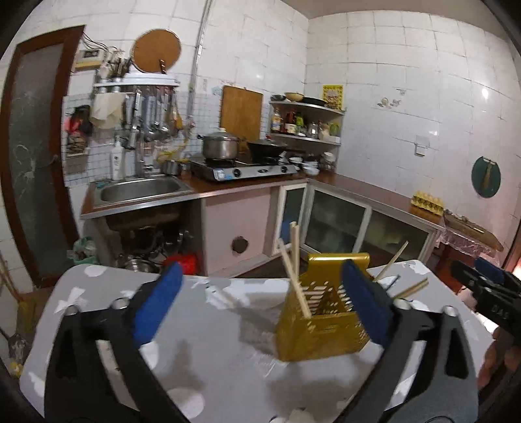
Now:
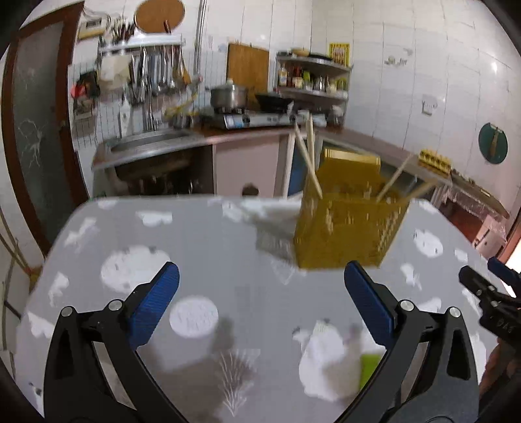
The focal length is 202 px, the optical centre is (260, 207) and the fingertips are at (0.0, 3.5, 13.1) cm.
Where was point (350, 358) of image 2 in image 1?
out of view
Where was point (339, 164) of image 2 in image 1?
[323, 268]
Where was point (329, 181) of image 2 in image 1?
[312, 283]
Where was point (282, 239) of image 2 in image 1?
[265, 331]
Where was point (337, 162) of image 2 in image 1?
[320, 264]
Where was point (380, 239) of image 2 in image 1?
[360, 335]
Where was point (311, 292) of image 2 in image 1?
[290, 384]
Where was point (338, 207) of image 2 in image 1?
[318, 322]
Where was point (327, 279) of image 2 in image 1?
[307, 371]
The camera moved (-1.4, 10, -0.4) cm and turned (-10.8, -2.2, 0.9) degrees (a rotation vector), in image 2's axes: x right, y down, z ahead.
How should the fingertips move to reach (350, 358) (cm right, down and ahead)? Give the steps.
Same point in image 1: out of view, so can't triangulate
Depth by eye ≈ 17.0 cm
Right of the camera ≈ 10.6 cm
Down from the camera ≈ 17.9 cm
From the fingertips = (right, down, depth) - fingertips = (10.6, 17.9, 17.0) - (0.0, 3.5, 13.1) = (10.6, 14.4, 3.9) cm
Between the fingers? no
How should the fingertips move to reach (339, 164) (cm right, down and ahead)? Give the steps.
Same point in image 1: (323, 268)
Lens distortion: too large to triangulate
Depth by eye ≈ 28.4 cm
Right of the camera ≈ 12.0 cm
Down from the camera ≈ -6.5 cm
From the fingertips = (right, down, depth) - fingertips = (12.0, -6.5, 28.4) - (0.0, 3.5, 13.1) = (12.0, -10.0, 15.3) cm
Between the fingers? no
